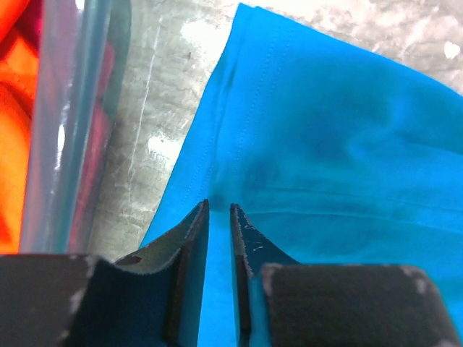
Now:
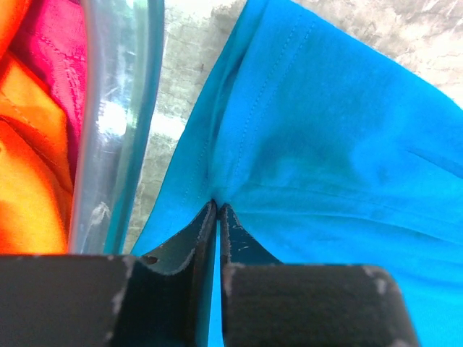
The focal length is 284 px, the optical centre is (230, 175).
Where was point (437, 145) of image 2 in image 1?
[424, 133]
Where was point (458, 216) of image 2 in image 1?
[458, 215]
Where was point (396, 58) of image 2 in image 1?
[374, 47]
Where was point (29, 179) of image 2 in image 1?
[15, 135]
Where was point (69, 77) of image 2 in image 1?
hidden
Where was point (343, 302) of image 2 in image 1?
on the gripper
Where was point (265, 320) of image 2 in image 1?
on the gripper
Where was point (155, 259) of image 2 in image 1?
on the gripper
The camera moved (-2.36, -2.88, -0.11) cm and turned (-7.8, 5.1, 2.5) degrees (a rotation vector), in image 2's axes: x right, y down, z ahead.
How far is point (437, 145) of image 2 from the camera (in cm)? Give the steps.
In image 1: (424, 133)
Lens distortion: small
Corrected for the turn = (424, 133) rotated by (7.8, -5.1, -2.5) degrees = (391, 88)
Shift in y = 88 - 145 = -57 px
Pixels from centre = 88 - 175 = -87 px
Depth = (focal length * move down - pixels from centre * move ahead) / shift = (284 * (-2.88) - (-87) * (-0.11)) / (-57) = (-817.92 - 9.57) / (-57) = -827.49 / (-57) = 14.5 cm
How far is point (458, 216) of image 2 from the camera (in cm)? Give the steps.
In image 1: (458, 215)
Lens distortion: small
Corrected for the turn = (458, 215) rotated by (7.8, -5.1, -2.5) degrees = (418, 166)
Shift in y = 166 - 216 = -50 px
Pixels from centre = 166 - 175 = -9 px
Depth = (focal length * move down - pixels from centre * move ahead) / shift = (284 * (-2.88) - (-9) * (-0.11)) / (-50) = (-817.92 - 0.99) / (-50) = -818.91 / (-50) = 16.4 cm
